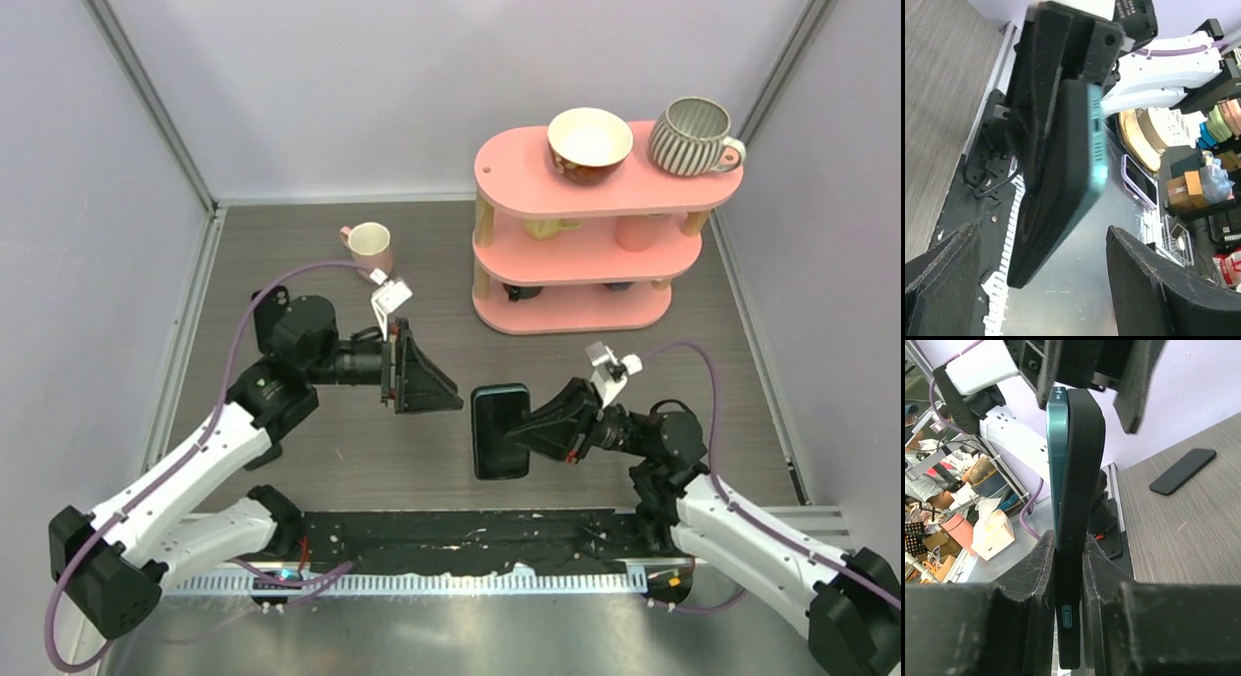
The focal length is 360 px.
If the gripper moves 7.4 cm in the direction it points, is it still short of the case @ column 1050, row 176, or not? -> no
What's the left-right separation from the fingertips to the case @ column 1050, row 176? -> 0.3 cm right
